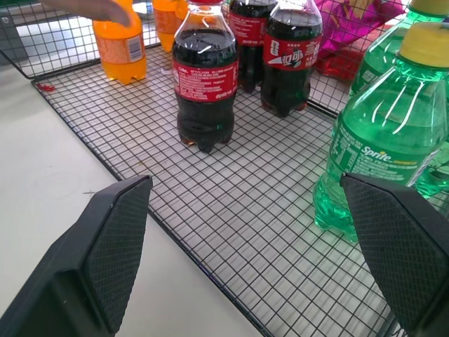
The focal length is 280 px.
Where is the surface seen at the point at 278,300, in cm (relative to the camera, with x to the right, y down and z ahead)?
(4.3, 10.0, 20.7)

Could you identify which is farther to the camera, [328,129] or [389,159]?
[328,129]

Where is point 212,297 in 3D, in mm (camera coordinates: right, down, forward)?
(-6, 97, 206)

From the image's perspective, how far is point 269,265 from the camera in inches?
8.88

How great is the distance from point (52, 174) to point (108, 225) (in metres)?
0.26

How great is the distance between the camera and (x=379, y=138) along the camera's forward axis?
0.555 feet

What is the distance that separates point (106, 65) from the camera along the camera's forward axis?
1.263 feet

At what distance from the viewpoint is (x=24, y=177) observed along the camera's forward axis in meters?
0.28

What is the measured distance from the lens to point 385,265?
0.250 feet

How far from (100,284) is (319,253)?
8.35 inches

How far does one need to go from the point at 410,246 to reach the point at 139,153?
0.925 ft

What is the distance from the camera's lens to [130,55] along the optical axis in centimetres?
37.8

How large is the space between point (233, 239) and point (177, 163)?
108mm

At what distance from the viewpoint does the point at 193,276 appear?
21.7 cm

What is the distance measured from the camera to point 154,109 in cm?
37.3

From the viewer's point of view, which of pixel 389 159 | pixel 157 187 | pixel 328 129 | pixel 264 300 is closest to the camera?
pixel 389 159

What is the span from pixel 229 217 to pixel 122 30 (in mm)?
275

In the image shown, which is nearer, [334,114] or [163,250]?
[163,250]

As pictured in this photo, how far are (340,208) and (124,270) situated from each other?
18.8cm

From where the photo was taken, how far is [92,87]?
1.322 feet

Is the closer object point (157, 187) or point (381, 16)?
point (157, 187)

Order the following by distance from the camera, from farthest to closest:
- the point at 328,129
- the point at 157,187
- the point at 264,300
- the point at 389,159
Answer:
1. the point at 328,129
2. the point at 157,187
3. the point at 264,300
4. the point at 389,159

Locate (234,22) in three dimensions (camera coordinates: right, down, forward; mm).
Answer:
(17, -175, 330)
